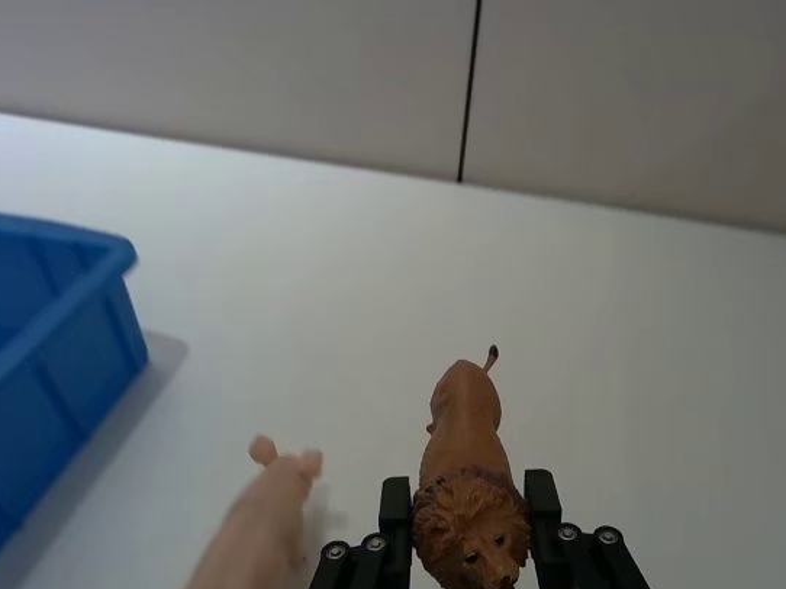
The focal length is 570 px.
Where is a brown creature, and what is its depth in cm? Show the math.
Location: (469, 522)
Endpoints: (418, 489), (511, 473)
Apparent size = √((511 - 418)² + (489 - 473)²) = 94 px
Physical size ≈ 2.6 cm
Distance from the camera = focal length · physical size / apparent size = 570 · 2.6 / 94 = 15.8 cm
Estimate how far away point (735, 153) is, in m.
0.440
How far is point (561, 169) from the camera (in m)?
0.477
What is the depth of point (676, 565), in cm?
25.4
